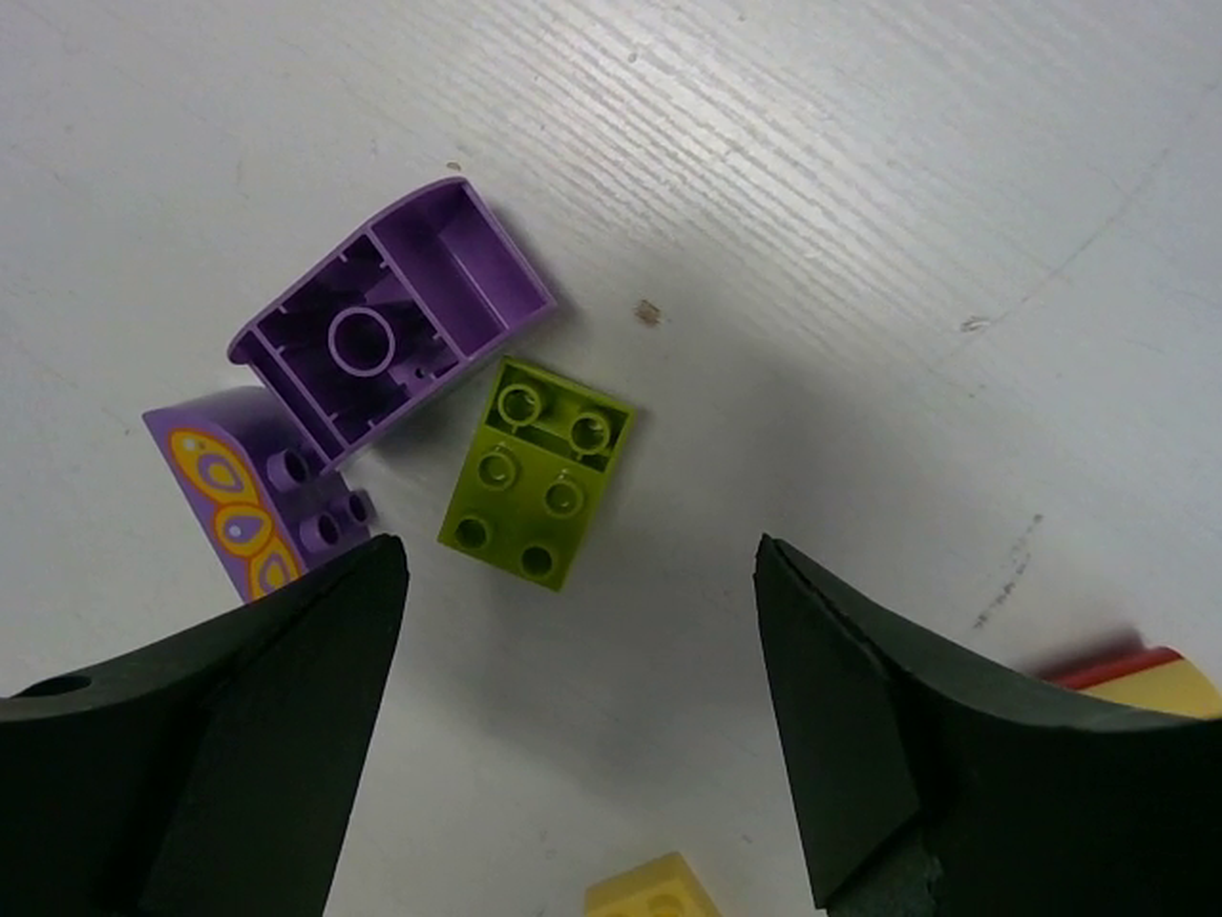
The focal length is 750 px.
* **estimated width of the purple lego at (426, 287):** 3.1 centimetres.
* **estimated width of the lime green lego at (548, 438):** 3.1 centimetres.
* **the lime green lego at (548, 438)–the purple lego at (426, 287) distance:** 4.6 centimetres.
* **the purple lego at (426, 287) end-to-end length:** 5.6 centimetres.
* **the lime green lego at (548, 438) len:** 4.6 centimetres.
